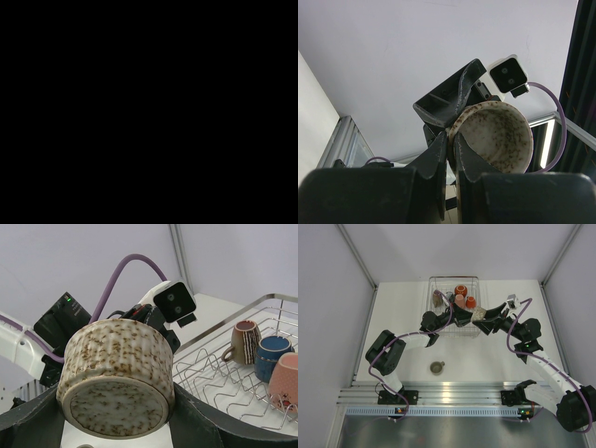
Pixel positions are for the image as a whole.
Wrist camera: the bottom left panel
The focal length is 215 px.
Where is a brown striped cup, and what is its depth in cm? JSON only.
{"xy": [243, 342], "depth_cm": 45.5}
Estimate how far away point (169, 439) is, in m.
0.444
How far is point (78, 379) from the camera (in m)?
0.103
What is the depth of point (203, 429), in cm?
8.4
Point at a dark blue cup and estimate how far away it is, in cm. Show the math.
Position in the image: (271, 355)
Edges: (255, 373), (284, 337)
Apparent size = √((284 − 255)² + (373 − 337)²) = 46 px
Physical size ≈ 8.6 cm
Distance = focal length × physical size / apparent size = 215 × 8.6 / 46 = 40.2 cm
